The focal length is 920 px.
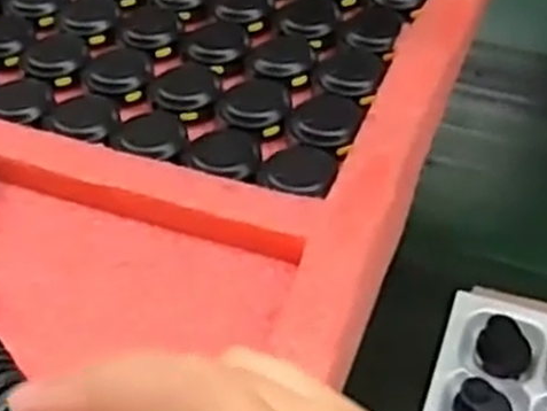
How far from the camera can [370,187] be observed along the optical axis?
0.330m

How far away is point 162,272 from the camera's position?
329 mm

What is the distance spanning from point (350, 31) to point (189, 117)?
8.3 centimetres

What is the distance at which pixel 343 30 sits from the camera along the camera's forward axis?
0.406m

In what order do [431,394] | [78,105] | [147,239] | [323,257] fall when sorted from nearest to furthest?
[323,257] < [147,239] < [78,105] < [431,394]

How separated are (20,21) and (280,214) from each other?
175mm

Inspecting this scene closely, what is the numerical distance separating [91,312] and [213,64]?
0.130 meters

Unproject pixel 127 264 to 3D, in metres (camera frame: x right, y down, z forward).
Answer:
(-0.053, 0.022, 0.333)

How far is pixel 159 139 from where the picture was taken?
0.364 meters

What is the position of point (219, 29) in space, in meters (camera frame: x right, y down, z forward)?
(-0.024, -0.078, 0.410)

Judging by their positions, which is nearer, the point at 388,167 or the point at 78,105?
the point at 388,167

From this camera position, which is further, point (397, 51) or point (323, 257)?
point (397, 51)

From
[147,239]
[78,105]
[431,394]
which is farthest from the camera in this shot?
[431,394]

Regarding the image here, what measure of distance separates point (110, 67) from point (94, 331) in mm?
131

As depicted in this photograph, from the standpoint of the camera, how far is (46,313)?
1.046ft

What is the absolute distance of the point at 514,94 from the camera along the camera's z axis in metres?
0.713

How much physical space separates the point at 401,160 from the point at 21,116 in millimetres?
156

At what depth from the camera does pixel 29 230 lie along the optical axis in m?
0.346

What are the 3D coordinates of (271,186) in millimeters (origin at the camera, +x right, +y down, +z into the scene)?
(-1, -7, 336)

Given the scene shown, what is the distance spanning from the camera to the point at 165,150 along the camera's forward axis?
35.8cm

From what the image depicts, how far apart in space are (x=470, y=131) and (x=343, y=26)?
11.94 inches

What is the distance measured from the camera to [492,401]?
0.481m

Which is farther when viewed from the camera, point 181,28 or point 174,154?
point 181,28
